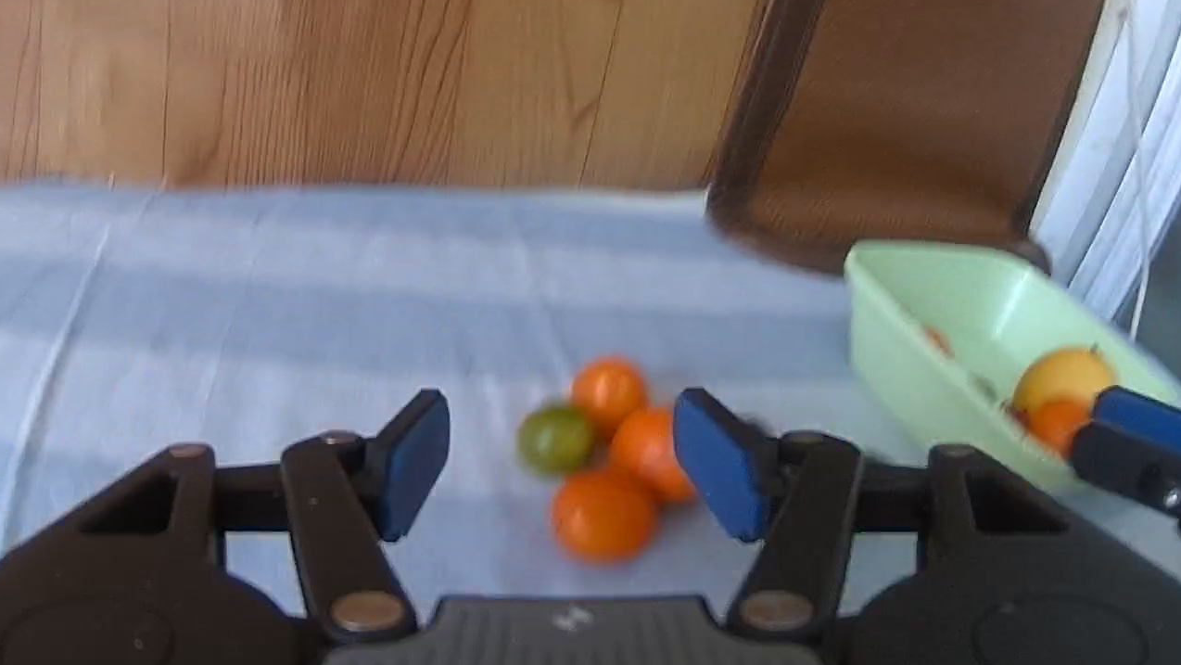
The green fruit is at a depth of 223mm.
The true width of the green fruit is 26mm.
